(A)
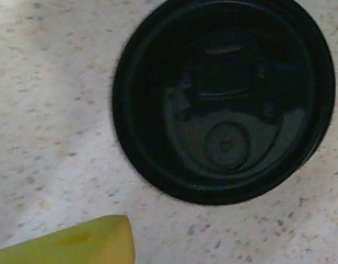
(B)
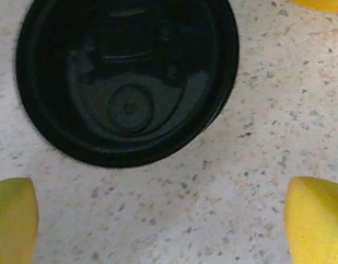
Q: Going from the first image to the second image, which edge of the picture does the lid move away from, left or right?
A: right
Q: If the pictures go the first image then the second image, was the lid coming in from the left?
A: no
